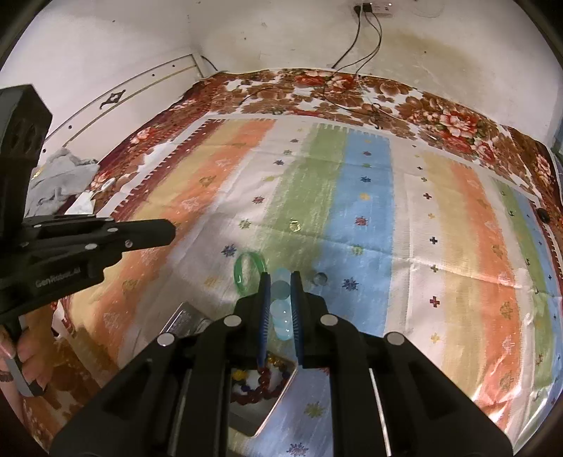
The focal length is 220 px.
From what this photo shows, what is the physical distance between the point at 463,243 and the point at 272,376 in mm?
397

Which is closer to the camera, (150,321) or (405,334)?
(405,334)

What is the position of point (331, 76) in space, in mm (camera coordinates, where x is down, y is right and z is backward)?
(-690, 229, -791)

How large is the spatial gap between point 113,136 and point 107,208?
0.491m

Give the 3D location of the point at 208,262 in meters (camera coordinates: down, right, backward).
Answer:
(0.054, -0.114, -0.321)

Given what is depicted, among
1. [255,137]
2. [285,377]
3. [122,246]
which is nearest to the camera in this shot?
[122,246]

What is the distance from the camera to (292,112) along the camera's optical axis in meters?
0.649

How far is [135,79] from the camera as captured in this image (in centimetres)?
65.6

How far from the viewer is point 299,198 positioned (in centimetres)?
39.6

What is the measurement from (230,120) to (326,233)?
0.537 meters

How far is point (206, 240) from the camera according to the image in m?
0.348

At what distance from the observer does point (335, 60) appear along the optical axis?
0.762 metres

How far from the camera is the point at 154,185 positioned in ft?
1.525

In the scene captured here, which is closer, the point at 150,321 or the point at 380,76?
the point at 150,321

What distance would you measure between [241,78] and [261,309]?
1.111 metres

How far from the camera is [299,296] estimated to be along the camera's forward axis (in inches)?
3.78

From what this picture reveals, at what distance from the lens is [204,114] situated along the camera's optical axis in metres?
0.715
